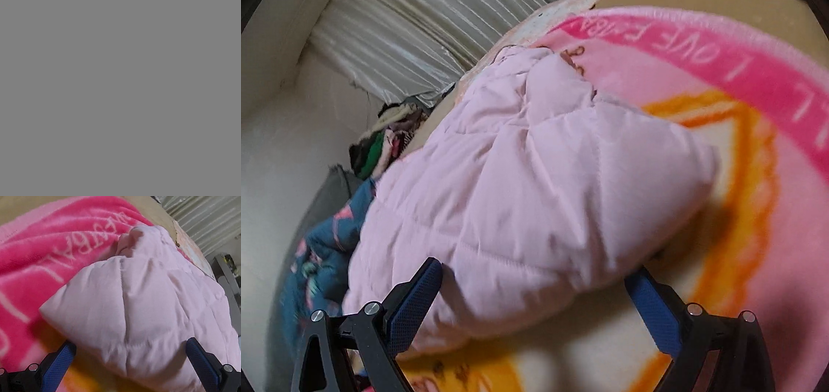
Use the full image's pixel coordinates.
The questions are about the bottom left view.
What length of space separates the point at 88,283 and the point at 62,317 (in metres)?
0.035

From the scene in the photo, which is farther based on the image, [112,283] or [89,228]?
[89,228]

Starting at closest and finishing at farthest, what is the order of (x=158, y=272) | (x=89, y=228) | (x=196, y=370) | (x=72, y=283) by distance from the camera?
(x=196, y=370) < (x=72, y=283) < (x=158, y=272) < (x=89, y=228)

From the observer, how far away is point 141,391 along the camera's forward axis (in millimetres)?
149

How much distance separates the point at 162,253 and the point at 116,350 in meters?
0.130

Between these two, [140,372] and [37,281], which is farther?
[37,281]

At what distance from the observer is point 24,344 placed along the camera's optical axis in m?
0.102

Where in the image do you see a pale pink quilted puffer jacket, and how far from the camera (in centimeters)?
[141, 303], 10.6 centimeters

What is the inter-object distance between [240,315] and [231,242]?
1.667 meters

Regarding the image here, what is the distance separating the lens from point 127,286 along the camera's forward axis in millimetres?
111

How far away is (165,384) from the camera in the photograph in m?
0.102

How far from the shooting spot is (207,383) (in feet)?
0.199

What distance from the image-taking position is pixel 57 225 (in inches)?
8.02

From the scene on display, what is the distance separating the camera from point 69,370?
0.387 feet

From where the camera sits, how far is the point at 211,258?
235.3 cm

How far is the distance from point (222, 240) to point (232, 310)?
1.515 m

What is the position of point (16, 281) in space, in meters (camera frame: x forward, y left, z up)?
(0.116, 0.115, 0.015)

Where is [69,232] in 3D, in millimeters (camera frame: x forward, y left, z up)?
(190, 83, 99)
